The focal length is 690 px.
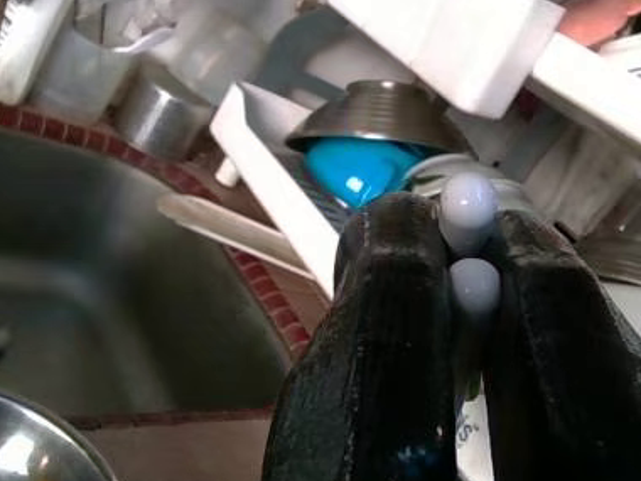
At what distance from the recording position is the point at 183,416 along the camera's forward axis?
0.416 meters

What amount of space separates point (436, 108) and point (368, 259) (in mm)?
665

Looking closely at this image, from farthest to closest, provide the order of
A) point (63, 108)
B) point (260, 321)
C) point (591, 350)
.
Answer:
point (63, 108) > point (260, 321) > point (591, 350)

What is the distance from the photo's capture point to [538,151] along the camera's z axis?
836 mm

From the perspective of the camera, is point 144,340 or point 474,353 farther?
point 144,340

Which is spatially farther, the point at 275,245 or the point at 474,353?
the point at 275,245

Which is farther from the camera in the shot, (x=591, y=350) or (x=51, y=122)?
(x=51, y=122)

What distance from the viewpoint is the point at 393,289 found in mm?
71

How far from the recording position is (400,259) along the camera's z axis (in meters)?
0.076

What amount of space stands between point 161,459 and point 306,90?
49.6 centimetres

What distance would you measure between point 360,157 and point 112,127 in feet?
0.818

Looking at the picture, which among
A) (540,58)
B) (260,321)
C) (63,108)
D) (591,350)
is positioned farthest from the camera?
(63,108)

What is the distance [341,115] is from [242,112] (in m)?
0.099

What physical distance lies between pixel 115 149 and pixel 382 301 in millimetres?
645

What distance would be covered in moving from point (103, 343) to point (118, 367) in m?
0.032

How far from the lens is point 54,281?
0.692 metres

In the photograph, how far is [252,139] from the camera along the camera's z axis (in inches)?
25.59

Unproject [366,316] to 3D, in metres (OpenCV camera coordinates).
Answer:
(0.005, 0.007, 0.068)

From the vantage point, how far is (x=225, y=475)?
39.2 centimetres

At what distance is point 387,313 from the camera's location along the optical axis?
6.8 centimetres

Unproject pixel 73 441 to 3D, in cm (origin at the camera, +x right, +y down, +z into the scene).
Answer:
(-10.7, 8.7, 31.9)

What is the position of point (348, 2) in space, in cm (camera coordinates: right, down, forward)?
(2.5, -22.0, 61.1)

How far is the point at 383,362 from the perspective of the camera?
0.208 ft
